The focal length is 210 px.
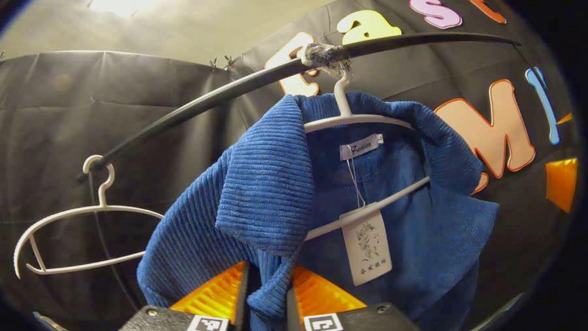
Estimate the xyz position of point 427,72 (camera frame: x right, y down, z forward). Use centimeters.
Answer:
(40.7, -30.4, 46.9)

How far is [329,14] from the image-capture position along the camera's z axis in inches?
25.43

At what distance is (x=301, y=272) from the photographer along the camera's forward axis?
11.5 cm

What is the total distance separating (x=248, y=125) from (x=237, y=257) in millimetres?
845

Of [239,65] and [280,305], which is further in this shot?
[239,65]

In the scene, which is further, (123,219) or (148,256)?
(123,219)

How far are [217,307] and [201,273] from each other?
0.160 feet

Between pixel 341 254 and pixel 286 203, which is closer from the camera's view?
pixel 286 203

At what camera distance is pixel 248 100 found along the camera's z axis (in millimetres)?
913

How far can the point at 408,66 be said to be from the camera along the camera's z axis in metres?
0.503

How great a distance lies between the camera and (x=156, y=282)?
0.099 m

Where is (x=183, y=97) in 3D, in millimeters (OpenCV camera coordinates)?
(-440, -316, 715)

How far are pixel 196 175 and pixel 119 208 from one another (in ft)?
1.427

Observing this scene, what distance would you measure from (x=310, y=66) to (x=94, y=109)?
2.187 feet

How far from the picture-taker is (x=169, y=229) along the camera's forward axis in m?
0.108

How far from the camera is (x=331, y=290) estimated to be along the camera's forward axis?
0.308ft

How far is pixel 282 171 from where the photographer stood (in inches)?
4.38
